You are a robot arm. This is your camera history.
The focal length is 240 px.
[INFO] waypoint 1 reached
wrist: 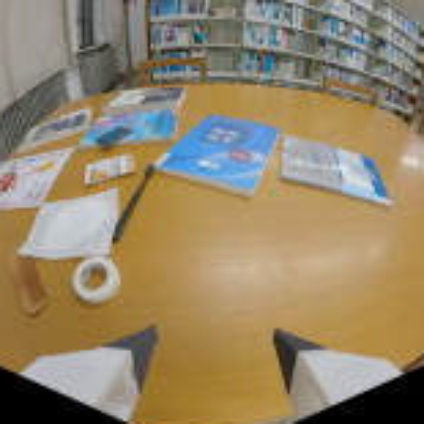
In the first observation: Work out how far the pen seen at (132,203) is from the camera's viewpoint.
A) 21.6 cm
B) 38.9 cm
B) 38.9 cm
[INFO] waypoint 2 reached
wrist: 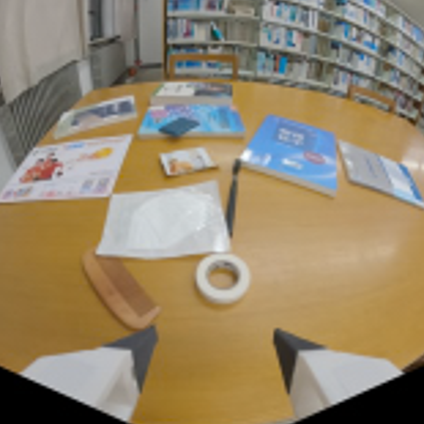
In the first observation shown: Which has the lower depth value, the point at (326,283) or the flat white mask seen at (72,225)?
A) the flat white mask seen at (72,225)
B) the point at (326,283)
B) the point at (326,283)
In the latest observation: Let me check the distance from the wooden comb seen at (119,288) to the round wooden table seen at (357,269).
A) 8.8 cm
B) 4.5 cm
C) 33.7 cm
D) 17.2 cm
C) 33.7 cm
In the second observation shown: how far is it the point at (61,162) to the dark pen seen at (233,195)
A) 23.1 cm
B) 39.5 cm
B) 39.5 cm
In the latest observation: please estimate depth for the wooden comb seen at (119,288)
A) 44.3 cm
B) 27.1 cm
B) 27.1 cm
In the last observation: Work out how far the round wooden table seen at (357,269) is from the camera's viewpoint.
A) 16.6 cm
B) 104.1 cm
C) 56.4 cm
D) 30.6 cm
D) 30.6 cm
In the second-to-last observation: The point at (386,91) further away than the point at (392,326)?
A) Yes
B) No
A) Yes
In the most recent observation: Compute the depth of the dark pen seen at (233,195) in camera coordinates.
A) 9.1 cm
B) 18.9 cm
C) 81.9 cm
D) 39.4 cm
D) 39.4 cm
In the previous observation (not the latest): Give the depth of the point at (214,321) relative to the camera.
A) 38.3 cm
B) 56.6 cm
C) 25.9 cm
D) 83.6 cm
C) 25.9 cm
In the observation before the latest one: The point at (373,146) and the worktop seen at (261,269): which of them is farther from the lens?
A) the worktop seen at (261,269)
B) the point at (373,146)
B) the point at (373,146)
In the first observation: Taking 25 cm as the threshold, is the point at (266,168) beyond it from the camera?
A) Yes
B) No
A) Yes
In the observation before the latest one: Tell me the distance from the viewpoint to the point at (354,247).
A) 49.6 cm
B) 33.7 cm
B) 33.7 cm
